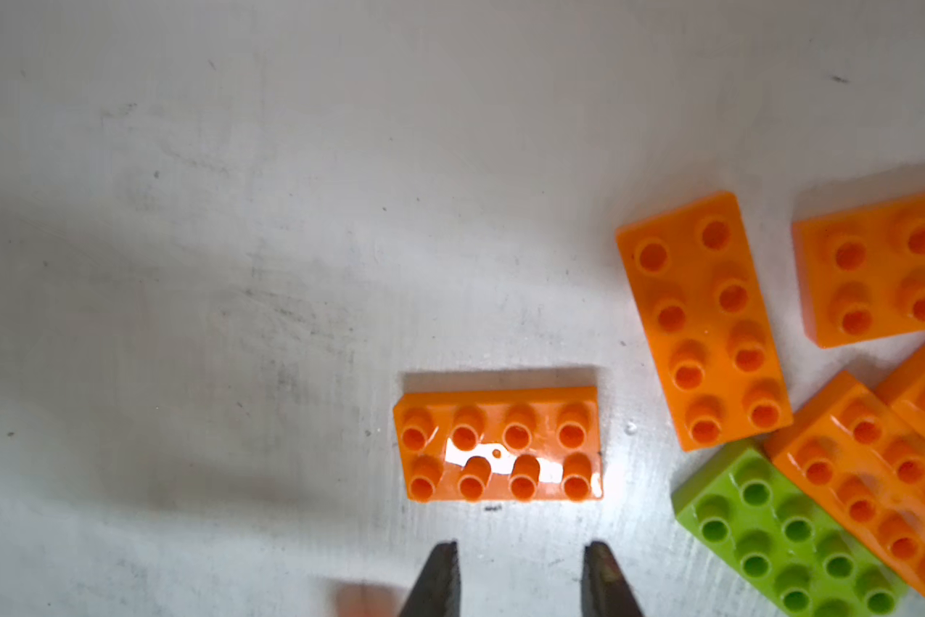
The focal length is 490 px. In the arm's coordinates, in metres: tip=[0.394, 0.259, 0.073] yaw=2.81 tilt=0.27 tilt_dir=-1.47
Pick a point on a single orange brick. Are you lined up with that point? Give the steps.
Single orange brick: at (497, 446)
Going straight down, the gripper lands at: (533, 441)
Offset right in the picture ~ -0.012 m
Offset up in the picture ~ -0.003 m
Picture right, in the arm's axes = (cos(yaw), sin(yaw)) = (cos(2.81), sin(2.81)) = (-0.946, 0.326)
Picture up, in the arm's axes = (-sin(yaw), cos(yaw)) = (-0.326, -0.946)
Move = offset right * picture right + offset up * picture up = -0.012 * (-0.946, 0.326) + (-0.003) * (-0.326, -0.946) = (0.012, -0.001) m
Goal = tip + move = (0.394, 0.259) + (0.012, -0.001) = (0.406, 0.258) m
Distance to move = sqrt(0.012**2 + (-0.001)**2) = 0.012 m
Lined up (within 0.02 m)? 0.012 < 0.02, so yes
